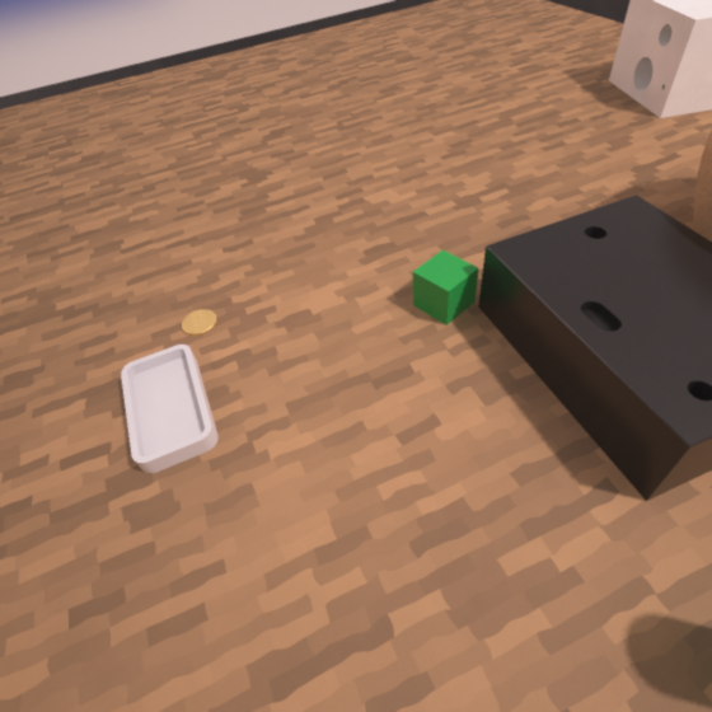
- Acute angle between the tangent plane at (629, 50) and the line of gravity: 0°
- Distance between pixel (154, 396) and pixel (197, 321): 3 inches
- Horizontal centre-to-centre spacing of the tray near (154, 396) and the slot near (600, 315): 10 inches
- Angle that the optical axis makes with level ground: 48°
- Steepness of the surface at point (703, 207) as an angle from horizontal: 77°
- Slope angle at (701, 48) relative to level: 90°
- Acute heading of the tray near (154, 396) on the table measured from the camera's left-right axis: 66°
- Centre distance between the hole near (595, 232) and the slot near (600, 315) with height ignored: 3 inches
